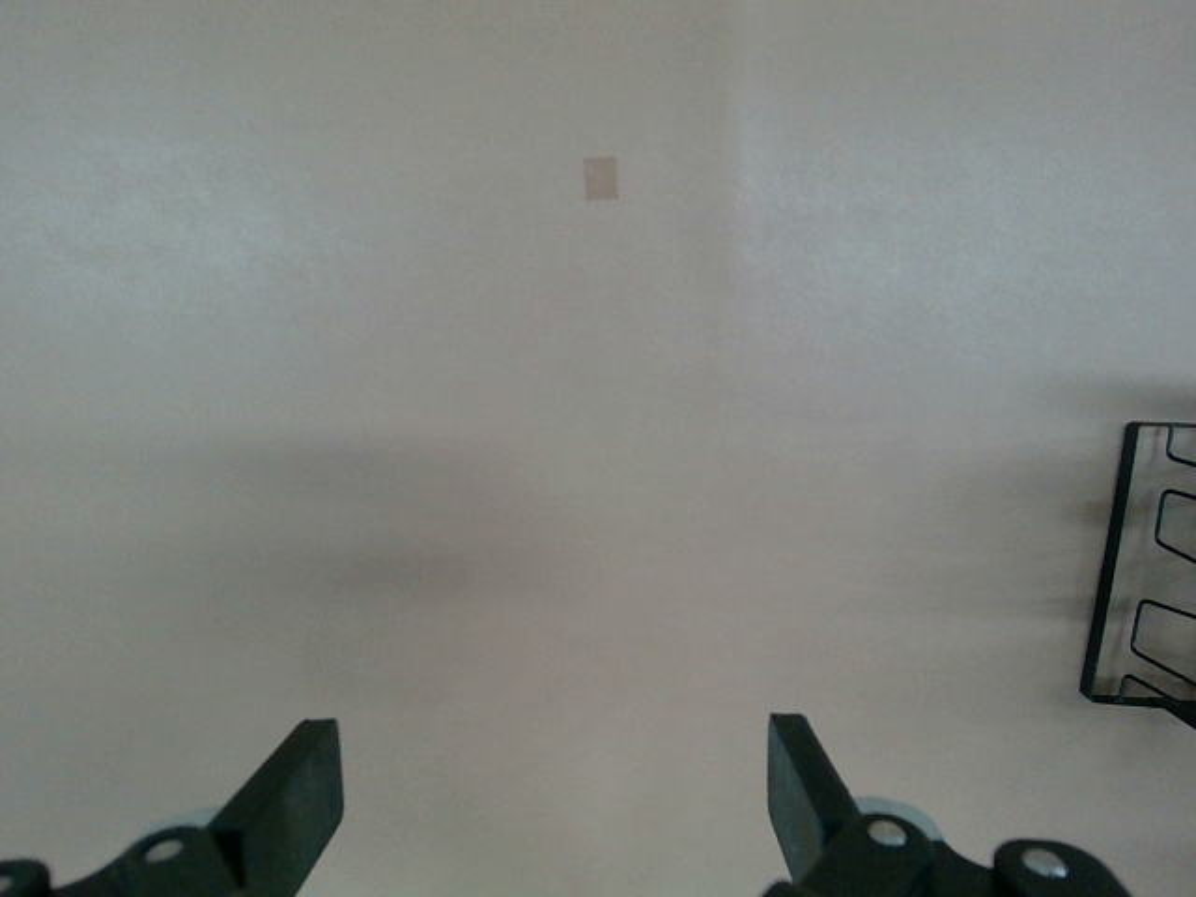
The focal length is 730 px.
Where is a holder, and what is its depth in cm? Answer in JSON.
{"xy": [1137, 561], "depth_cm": 56.2}
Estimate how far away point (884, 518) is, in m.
0.561
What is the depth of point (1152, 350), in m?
0.534
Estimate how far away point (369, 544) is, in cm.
57.4
